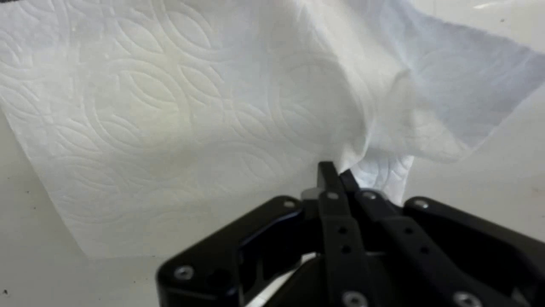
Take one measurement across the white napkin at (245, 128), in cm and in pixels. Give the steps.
Physical size: about 28.1 cm
Edge pixels: (12, 128), (493, 128)
Apparent size = 493 - 12 = 481 px
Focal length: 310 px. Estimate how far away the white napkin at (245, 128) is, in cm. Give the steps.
Distance = focal length * physical size / apparent size = 310 * 28.1 / 481 = 18.1 cm
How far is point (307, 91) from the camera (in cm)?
16.9
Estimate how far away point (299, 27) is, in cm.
15.2
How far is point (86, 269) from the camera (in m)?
0.249
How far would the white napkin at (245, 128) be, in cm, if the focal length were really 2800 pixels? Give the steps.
Distance = focal length * physical size / apparent size = 2800 * 28.1 / 481 = 163.6 cm
